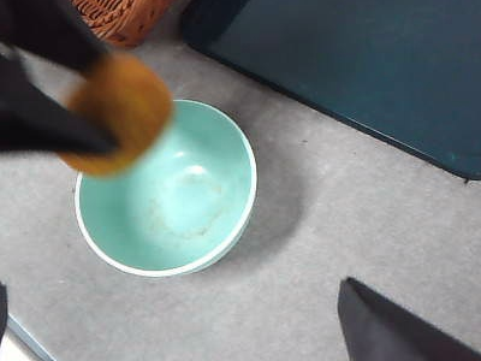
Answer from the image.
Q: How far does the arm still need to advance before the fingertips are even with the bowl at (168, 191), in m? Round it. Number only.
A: 0.26
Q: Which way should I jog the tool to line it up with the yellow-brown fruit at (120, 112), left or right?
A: left
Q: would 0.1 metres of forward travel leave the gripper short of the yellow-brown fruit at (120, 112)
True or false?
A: true
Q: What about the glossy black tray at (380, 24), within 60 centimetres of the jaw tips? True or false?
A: true
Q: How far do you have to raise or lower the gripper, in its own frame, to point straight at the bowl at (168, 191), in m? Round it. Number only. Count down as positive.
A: 0.09
